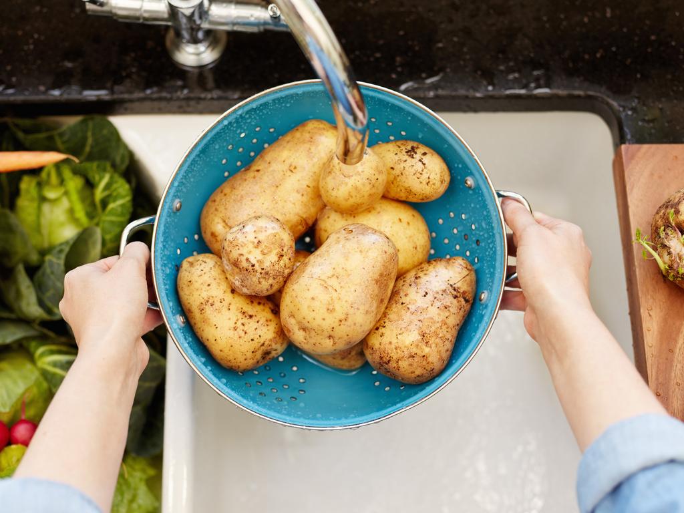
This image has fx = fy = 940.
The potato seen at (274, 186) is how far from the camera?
68 centimetres
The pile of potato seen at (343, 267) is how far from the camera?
64 centimetres
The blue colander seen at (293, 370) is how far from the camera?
70 centimetres
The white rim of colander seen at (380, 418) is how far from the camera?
62 centimetres
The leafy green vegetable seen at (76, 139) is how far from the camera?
79 centimetres
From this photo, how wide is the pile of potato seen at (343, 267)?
20 centimetres
